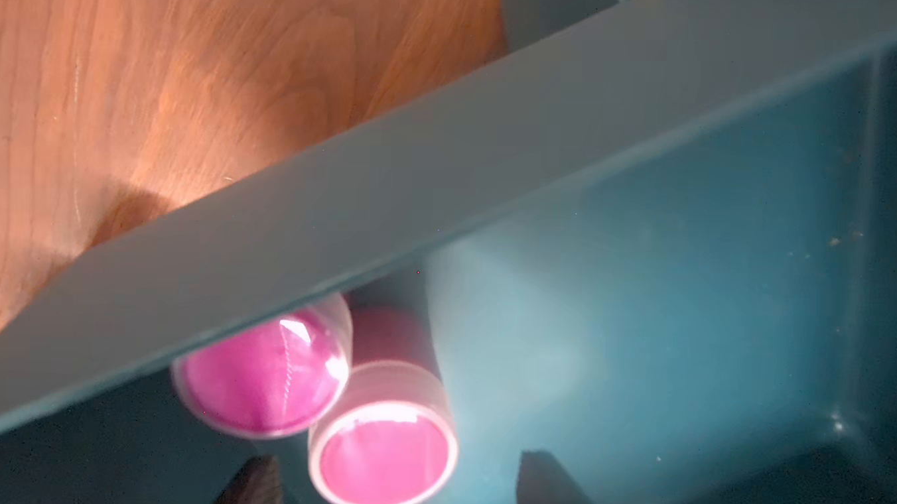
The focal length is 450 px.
the pink can located at x=383, y=454 from gripper fingertips	0.2 in
